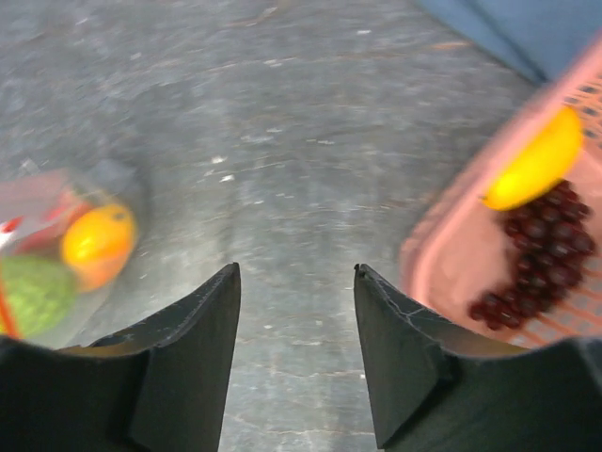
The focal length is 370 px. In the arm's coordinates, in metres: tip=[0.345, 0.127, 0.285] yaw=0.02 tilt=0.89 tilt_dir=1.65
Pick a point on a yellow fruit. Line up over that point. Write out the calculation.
Yellow fruit: at (548, 157)
Going straight down, the gripper lands at: (316, 242)
Offset right in the image: about 0.221 m
Offset up in the image: about 0.082 m
Image right, in the arm's axes = (cos(yaw), sin(yaw)) = (cos(0.02), sin(0.02)) = (1.000, 0.020)
Image up, in the arm's axes = (-sin(yaw), cos(yaw)) = (-0.020, 1.000)
Move = offset right * image right + offset up * image up = 0.221 * (1.000, 0.020) + 0.082 * (-0.020, 1.000) = (0.219, 0.086) m
Target = tip + move = (0.345, 0.127) + (0.219, 0.086) = (0.564, 0.213) m
Length of the move = sqrt(0.219^2 + 0.086^2) = 0.235 m
Lined up already (within 0.02 m)? 0.235 >= 0.02, so no
